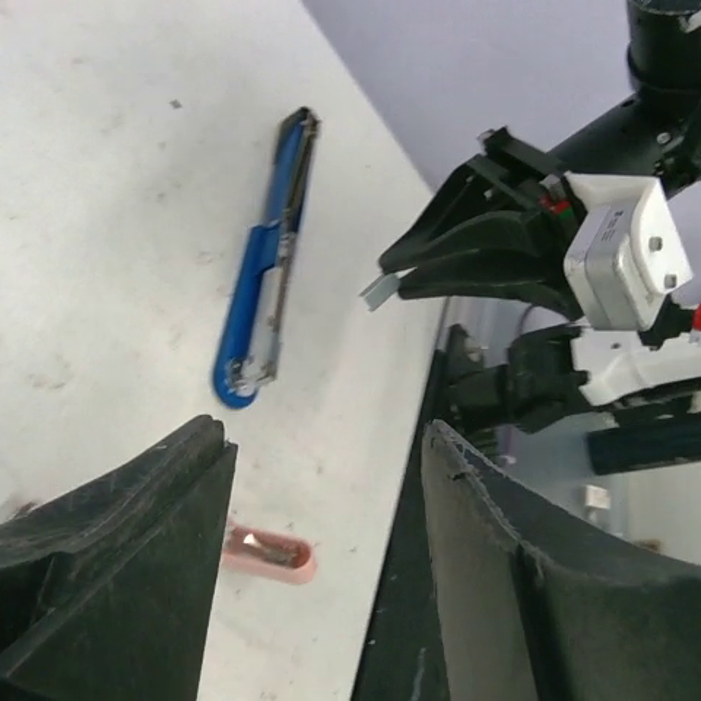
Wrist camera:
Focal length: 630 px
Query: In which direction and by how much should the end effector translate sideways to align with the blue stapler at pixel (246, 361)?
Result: left: 65 mm
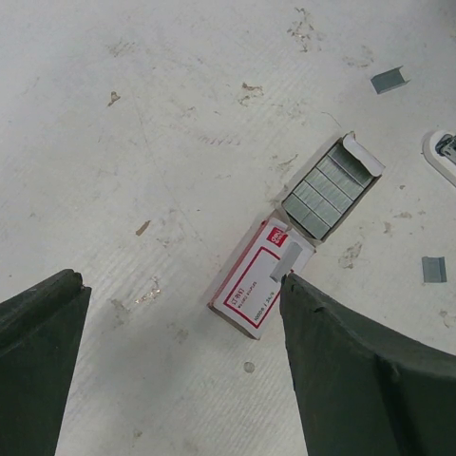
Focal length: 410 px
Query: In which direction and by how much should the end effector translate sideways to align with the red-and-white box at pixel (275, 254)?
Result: right: 54 mm
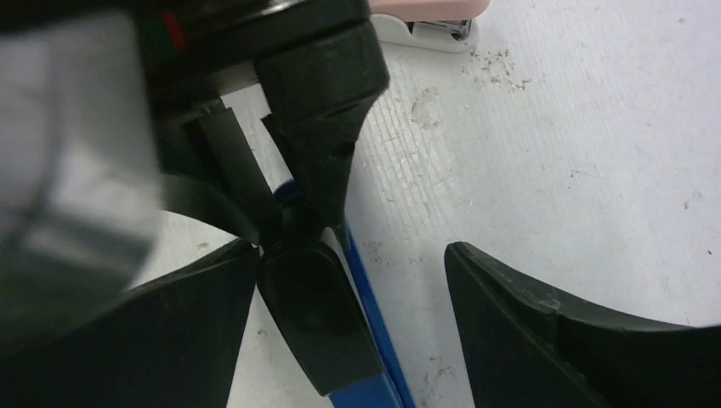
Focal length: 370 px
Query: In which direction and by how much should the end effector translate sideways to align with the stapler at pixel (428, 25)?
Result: right: 43 mm
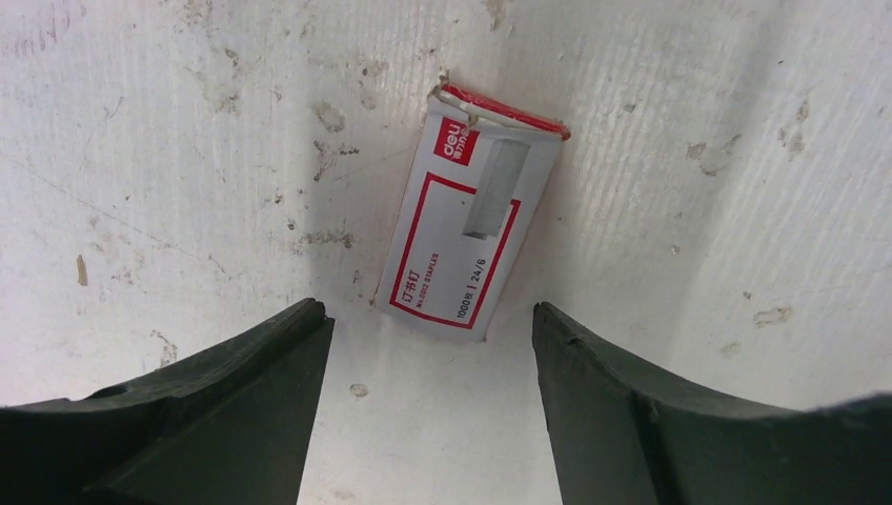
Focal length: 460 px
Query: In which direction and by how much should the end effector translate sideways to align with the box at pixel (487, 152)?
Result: right: 16 mm
